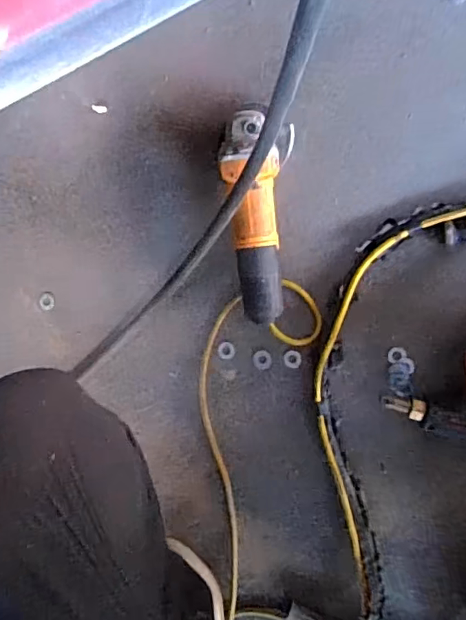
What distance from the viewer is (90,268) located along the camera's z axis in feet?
2.39

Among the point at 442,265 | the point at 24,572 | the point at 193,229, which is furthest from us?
the point at 193,229

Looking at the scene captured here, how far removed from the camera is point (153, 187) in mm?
710

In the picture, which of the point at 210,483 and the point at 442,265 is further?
the point at 210,483

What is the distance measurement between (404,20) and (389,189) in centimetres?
22.0

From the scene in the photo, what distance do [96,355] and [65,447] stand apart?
11.80 inches

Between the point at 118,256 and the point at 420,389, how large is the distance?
45.1cm

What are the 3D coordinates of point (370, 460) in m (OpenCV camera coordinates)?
(0.184, 0.201, 0.662)

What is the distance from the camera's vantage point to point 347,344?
25.88 inches

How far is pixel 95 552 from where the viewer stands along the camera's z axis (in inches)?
15.94

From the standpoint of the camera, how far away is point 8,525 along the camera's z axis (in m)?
0.39

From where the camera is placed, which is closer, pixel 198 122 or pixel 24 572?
pixel 24 572

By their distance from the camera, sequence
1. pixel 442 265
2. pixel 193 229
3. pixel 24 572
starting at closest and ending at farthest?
pixel 24 572
pixel 442 265
pixel 193 229

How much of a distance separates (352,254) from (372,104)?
204 millimetres

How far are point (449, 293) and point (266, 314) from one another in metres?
0.23

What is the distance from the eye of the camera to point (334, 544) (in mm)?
648

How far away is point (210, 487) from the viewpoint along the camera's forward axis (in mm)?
697

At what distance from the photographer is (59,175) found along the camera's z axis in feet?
2.42

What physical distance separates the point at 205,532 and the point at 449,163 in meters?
0.60

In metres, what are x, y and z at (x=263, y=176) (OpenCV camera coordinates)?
(0.038, -0.164, 0.610)

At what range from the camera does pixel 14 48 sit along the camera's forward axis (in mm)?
302

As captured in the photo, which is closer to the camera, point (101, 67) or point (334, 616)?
point (334, 616)

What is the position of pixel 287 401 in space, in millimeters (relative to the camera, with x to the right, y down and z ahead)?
(74, 125, 674)
